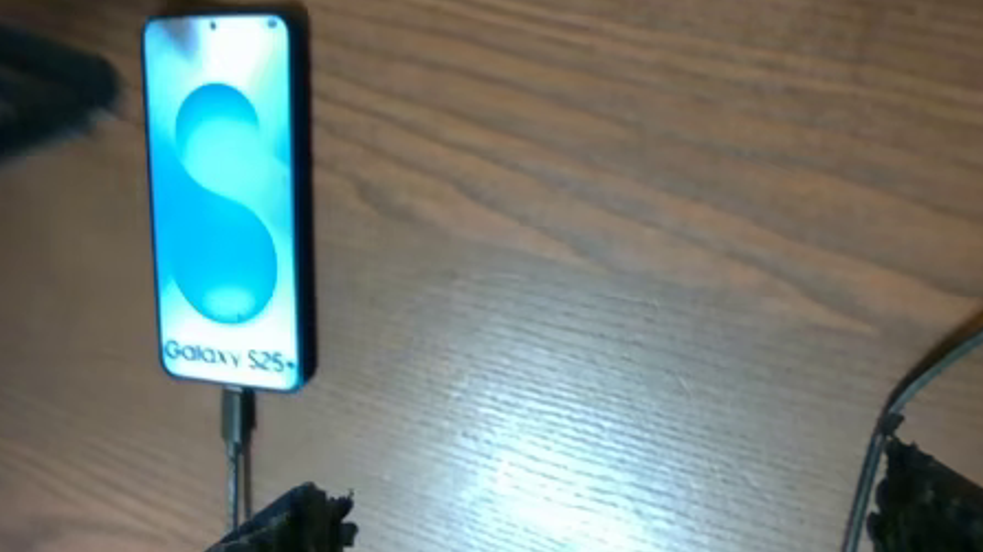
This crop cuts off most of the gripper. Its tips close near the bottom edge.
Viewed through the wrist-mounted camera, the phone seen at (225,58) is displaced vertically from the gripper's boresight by 29mm up.
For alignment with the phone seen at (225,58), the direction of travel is left.
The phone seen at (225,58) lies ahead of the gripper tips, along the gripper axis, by 221mm.
